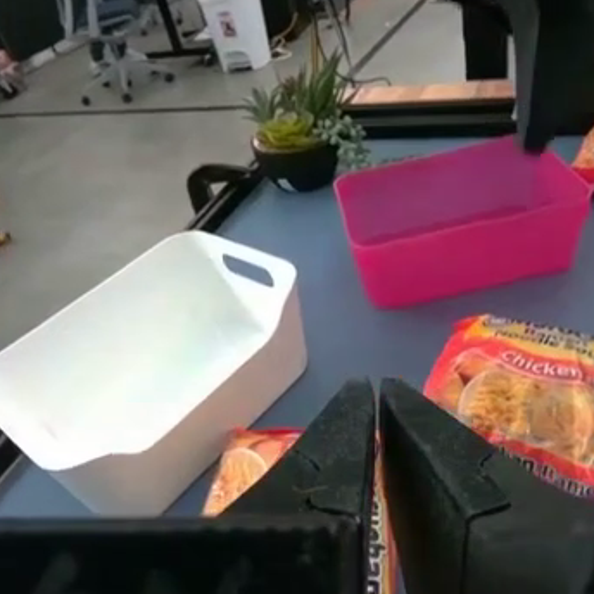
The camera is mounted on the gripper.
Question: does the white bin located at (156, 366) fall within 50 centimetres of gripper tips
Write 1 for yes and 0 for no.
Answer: 1

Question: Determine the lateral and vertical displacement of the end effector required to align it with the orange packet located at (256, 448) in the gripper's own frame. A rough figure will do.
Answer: 5 centimetres left and 14 centimetres down

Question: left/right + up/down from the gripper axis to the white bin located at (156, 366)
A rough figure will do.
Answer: 14 centimetres left and 14 centimetres down

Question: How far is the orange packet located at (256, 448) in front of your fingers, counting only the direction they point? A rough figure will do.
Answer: 18 centimetres

